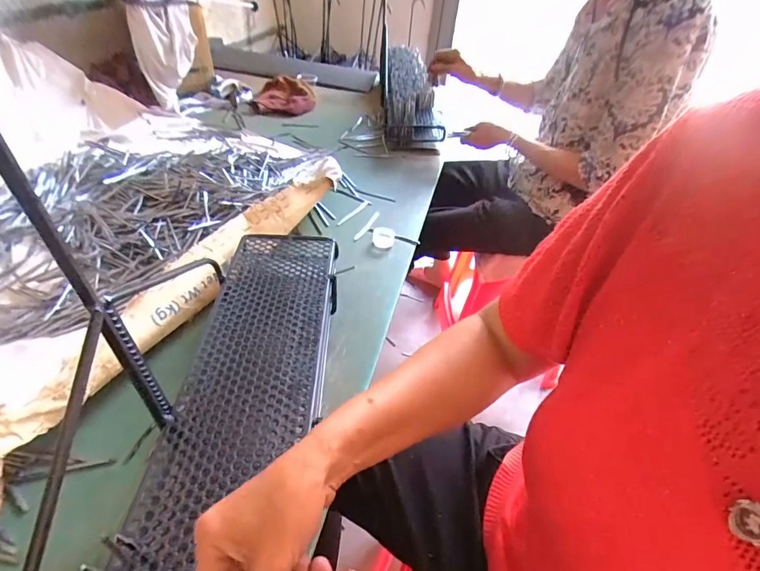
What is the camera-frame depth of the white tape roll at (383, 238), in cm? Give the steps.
Opposite edges: (371, 239), (395, 239)
Real size across the view ~ 4.4 cm
Size in the image = 395 - 371 = 24 px
Focal length ~ 400 px
Depth = focal length * real size / size in the image = 400 * 4.4 / 24 = 73.3 cm
